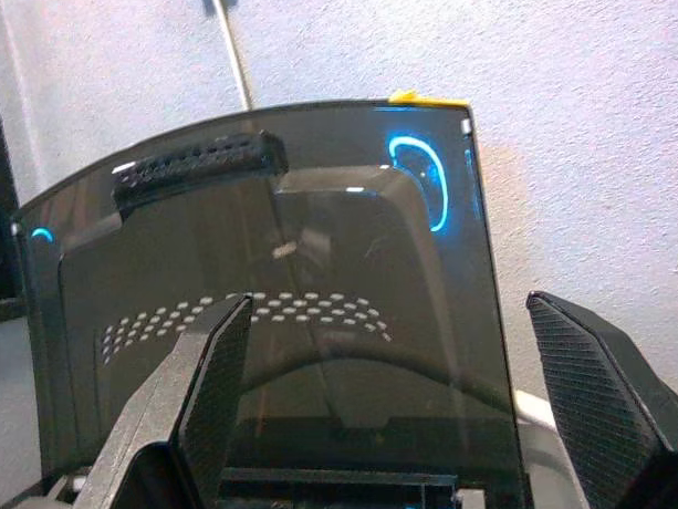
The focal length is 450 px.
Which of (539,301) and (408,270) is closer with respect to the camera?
(539,301)

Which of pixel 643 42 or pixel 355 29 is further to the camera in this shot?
pixel 355 29

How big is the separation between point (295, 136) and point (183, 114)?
277 millimetres

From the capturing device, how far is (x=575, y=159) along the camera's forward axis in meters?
0.429

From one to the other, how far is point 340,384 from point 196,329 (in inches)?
11.11

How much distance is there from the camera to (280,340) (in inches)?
14.61

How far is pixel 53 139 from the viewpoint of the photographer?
0.631 metres

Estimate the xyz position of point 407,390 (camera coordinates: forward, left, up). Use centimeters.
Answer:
(33.6, -5.1, -10.1)

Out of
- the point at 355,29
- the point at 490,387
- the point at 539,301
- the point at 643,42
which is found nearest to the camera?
the point at 539,301

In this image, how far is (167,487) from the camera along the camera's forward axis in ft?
0.234

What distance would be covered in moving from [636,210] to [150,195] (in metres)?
0.443

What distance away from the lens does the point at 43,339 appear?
1.419 ft

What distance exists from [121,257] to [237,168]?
145 millimetres

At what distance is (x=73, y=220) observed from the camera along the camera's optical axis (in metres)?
0.420

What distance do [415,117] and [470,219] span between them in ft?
0.269

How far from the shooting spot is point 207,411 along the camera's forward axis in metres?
0.080

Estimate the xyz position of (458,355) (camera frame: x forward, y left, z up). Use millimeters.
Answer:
(318, -85, -72)

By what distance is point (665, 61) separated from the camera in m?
0.395

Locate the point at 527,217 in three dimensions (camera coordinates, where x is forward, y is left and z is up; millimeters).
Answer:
(448, -189, 37)

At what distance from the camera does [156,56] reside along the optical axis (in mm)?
564

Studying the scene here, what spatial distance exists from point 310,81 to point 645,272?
39.2cm

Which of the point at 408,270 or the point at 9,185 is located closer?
the point at 408,270

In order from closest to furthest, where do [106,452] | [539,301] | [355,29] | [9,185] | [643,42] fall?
1. [106,452]
2. [539,301]
3. [643,42]
4. [355,29]
5. [9,185]
